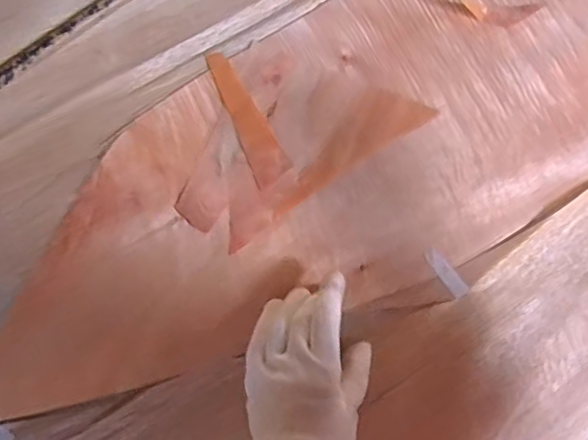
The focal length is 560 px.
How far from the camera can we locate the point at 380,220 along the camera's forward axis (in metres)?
0.495

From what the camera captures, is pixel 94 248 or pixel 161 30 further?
pixel 161 30

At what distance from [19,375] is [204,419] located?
0.156m

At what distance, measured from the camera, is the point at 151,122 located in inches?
20.90

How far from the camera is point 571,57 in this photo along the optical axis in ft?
1.843

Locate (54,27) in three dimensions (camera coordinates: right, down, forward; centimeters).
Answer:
(-23.5, -18.9, 55.4)

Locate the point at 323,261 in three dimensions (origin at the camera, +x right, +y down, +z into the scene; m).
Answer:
(0.025, 0.036, 0.484)

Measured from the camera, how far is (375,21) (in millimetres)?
572

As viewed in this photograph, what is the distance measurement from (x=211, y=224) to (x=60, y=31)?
0.828 feet

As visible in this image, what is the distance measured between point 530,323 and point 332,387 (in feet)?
0.636

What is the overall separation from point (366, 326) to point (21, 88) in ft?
1.292

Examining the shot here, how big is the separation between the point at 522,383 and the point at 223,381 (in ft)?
0.811

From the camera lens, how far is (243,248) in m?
0.487

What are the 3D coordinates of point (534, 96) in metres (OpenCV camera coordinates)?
(0.231, -0.119, 0.543)

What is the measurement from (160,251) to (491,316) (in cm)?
28.9

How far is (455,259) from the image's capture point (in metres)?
0.490

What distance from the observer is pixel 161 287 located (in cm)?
47.9

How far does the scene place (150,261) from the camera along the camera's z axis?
487 millimetres

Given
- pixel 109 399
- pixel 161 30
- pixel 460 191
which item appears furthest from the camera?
pixel 161 30

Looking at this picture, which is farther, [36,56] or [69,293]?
[36,56]

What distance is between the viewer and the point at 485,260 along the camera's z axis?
491mm

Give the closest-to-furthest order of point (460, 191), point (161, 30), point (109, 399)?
point (109, 399) < point (460, 191) < point (161, 30)
